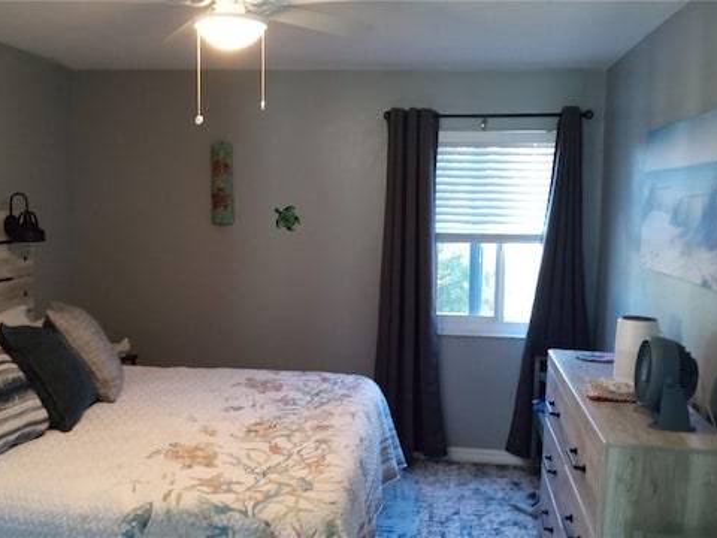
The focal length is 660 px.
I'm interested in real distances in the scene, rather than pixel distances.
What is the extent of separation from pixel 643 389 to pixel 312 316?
229 centimetres

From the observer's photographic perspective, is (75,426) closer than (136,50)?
Yes

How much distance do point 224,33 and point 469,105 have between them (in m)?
1.87

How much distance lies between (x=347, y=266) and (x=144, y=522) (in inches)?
89.3

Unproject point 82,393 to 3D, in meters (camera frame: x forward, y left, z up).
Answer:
(2.67, 1.12, -0.51)

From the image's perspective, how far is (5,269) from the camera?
11.2 feet

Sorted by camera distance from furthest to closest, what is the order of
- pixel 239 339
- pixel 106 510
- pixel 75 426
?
pixel 239 339 > pixel 75 426 > pixel 106 510

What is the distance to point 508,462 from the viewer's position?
400cm

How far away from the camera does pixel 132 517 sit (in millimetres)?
1975

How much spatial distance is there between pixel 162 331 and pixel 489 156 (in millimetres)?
2304

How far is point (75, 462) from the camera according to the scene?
2.24m

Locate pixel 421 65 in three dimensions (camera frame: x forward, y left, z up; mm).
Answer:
(3748, -360, 1158)

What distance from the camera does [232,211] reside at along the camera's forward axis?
4040mm

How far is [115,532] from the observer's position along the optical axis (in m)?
1.96

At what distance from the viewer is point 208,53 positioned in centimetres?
361

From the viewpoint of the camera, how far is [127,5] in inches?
105

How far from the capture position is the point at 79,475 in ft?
7.00

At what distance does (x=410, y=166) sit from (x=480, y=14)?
3.95 ft

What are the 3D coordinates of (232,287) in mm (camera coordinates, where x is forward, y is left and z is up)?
(4102, 787, -116)

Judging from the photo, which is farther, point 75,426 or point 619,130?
point 619,130

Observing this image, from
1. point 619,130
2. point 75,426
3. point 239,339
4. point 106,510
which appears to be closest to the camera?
point 106,510

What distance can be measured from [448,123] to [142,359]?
7.92 ft
